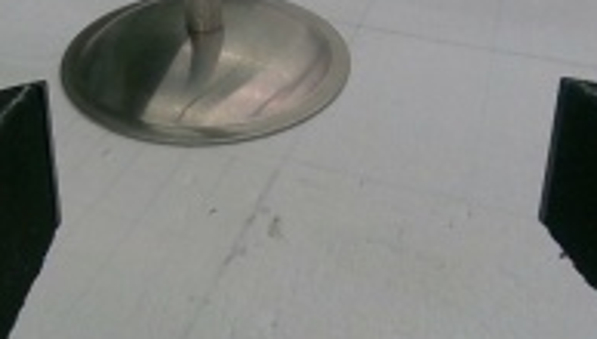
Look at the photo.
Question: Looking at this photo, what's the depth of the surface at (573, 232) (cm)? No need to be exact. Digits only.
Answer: 10

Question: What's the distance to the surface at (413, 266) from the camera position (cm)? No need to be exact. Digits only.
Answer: 24

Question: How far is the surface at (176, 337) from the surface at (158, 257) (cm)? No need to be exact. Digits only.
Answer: 3

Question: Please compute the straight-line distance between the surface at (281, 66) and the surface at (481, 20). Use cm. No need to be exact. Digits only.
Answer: 13

